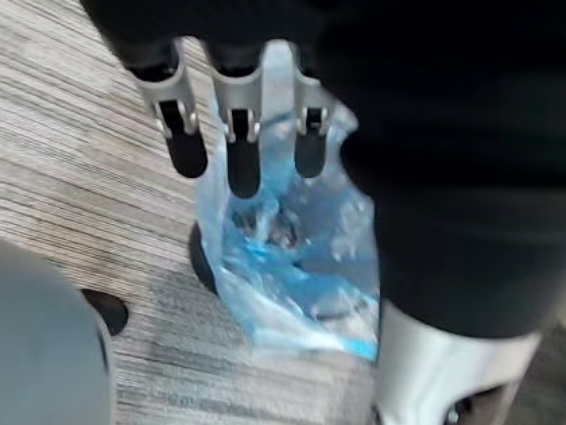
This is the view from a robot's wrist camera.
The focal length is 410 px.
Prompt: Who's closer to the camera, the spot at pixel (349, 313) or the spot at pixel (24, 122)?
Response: The spot at pixel (349, 313)

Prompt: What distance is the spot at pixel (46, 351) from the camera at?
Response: 9.3 cm

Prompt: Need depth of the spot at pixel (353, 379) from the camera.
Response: 66.4 cm

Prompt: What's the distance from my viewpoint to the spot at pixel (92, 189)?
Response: 56.7 cm

